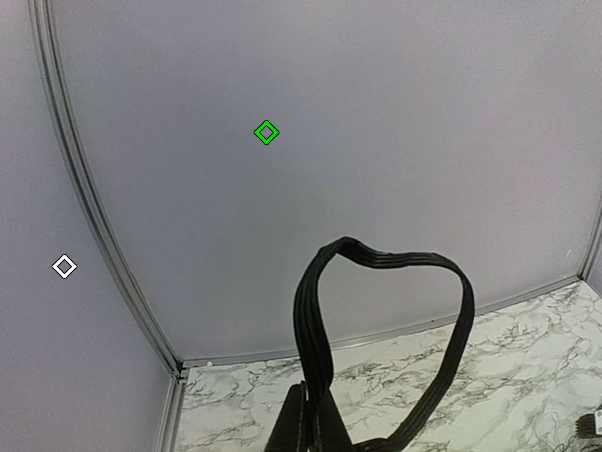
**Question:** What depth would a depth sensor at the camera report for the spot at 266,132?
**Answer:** 0.484 meters

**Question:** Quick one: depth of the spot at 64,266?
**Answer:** 0.415 meters

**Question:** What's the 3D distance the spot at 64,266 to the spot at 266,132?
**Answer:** 0.402 meters

